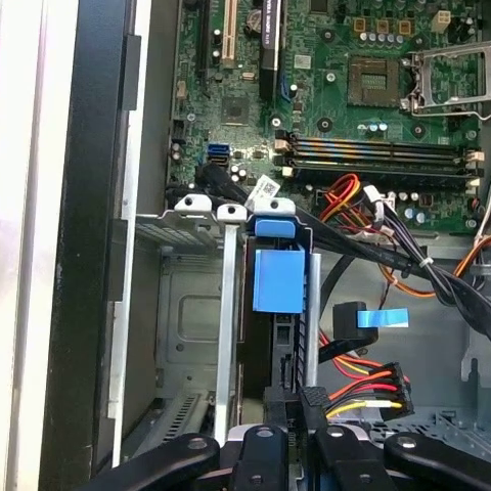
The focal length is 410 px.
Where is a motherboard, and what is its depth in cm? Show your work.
Pixel: (293, 89)
Opposite edges: (173, 106), (476, 117)
Size in pixels = √((476 - 173)² + (117 - 106)²) = 303 px
Real size ≈ 23.9 cm
Depth = focal length · real size / size in pixels = 410 · 23.9 / 303 = 32.3 cm
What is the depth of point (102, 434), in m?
0.153
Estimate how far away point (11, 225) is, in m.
0.327
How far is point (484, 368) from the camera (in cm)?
27.0
